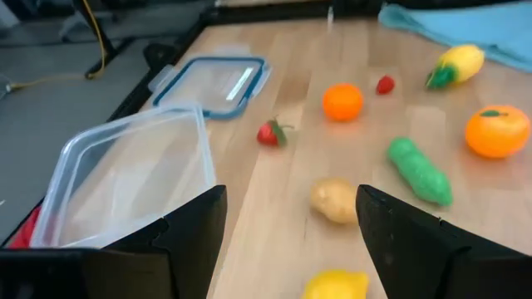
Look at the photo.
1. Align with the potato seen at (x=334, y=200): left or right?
Right
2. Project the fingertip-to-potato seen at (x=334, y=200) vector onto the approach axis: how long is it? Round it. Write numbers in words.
Thirteen centimetres
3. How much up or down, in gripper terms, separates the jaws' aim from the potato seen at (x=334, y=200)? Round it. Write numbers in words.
Down: eight centimetres
